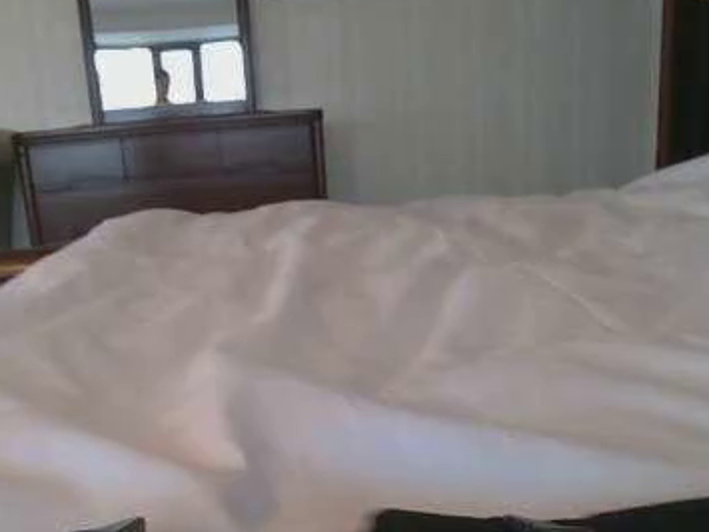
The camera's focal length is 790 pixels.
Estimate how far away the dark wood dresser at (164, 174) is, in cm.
300.2
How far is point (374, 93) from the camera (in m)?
3.436
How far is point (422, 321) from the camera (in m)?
0.519
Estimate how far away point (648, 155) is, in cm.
356.8
